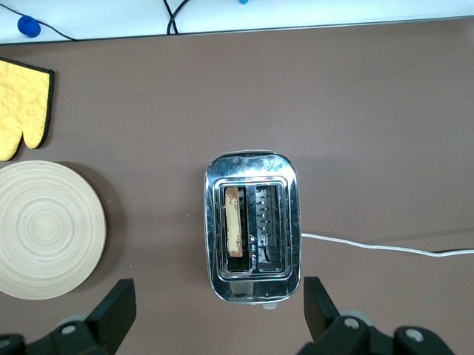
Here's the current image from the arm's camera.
Needed: the hand-frame displacement taking the fingertips to the toaster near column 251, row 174. [centimeters] 3.4cm to the right, 3.3cm up, 29.6cm forward.
